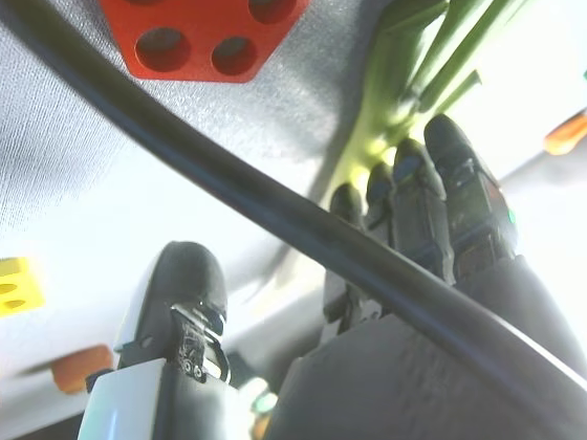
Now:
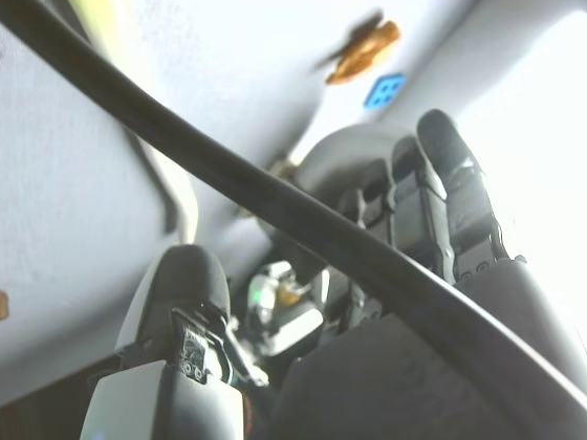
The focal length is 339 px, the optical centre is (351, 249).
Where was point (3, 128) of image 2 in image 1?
[224, 245]
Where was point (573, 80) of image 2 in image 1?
out of view
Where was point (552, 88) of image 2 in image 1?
out of view
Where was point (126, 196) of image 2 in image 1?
[247, 281]
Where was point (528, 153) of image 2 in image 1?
[561, 283]
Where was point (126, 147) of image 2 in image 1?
[277, 252]
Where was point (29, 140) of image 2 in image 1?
[230, 251]
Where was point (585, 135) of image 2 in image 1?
out of view
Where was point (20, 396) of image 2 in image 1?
[23, 433]
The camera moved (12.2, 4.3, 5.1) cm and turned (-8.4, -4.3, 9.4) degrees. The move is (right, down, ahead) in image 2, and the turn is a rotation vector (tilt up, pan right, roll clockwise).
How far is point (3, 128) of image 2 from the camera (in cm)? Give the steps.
Match in image 1: (224, 245)
Lens distortion: too large to triangulate
Depth ~ 18.3 cm
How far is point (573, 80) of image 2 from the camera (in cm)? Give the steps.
Match in image 1: out of view, so can't triangulate
Depth ~ 36.1 cm
